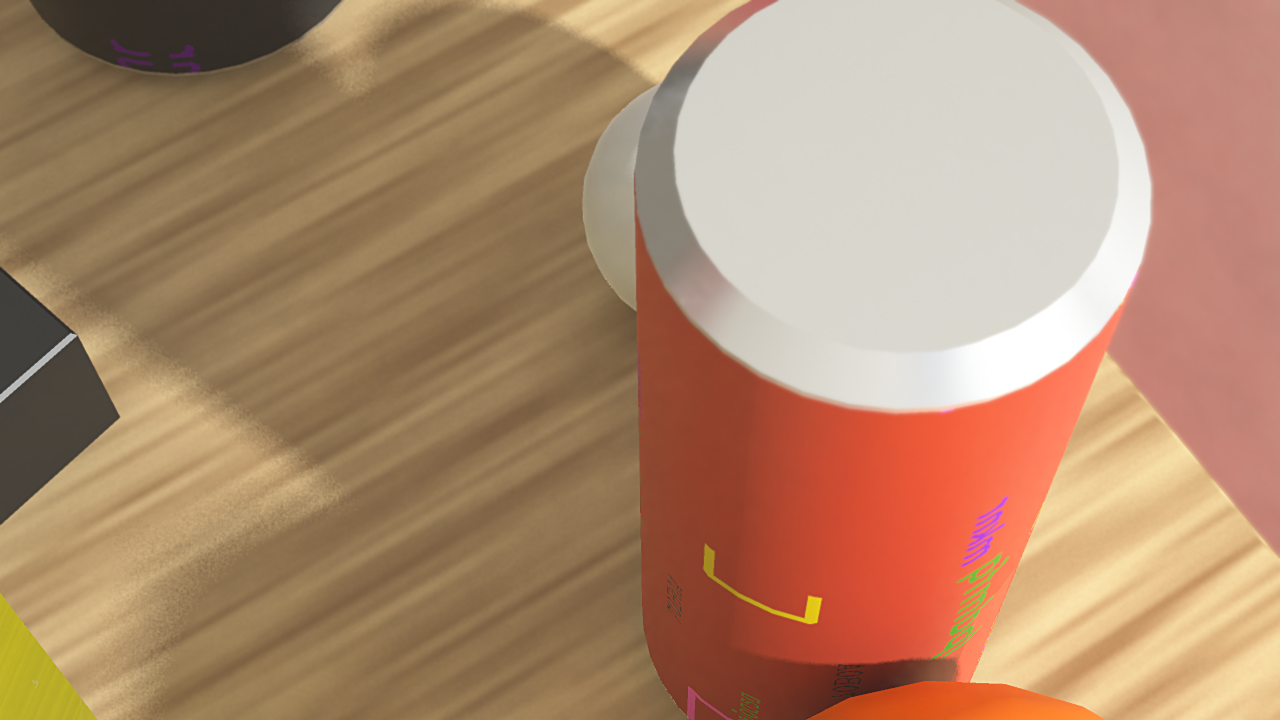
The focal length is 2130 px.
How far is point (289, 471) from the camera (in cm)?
34.7
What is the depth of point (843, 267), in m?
0.21
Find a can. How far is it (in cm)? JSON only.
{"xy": [864, 335], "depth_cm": 20.6}
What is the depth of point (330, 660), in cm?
33.2
